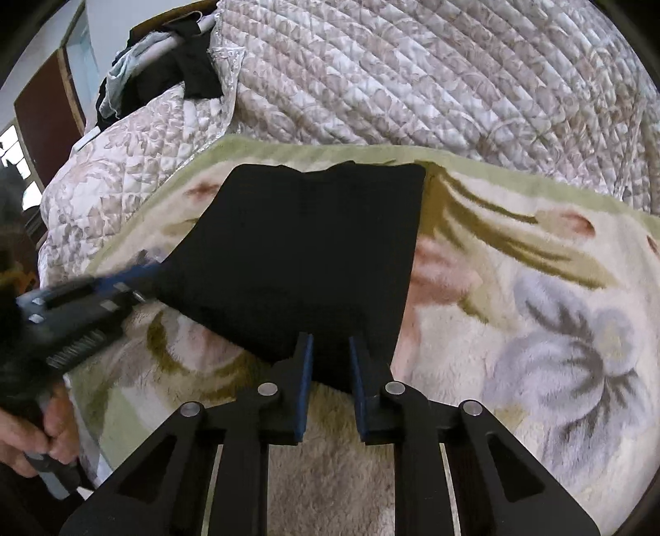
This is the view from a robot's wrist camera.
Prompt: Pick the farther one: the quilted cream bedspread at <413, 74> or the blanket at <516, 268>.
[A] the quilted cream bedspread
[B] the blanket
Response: A

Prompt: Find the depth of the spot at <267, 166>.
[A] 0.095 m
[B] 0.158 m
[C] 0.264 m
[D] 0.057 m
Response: C

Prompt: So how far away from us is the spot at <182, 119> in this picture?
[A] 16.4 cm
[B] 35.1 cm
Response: B

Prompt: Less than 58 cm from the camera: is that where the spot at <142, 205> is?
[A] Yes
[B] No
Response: A

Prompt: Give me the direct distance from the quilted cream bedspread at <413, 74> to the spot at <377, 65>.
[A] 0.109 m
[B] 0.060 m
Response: B

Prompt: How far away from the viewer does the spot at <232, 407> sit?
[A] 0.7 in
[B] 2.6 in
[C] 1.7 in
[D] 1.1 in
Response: B

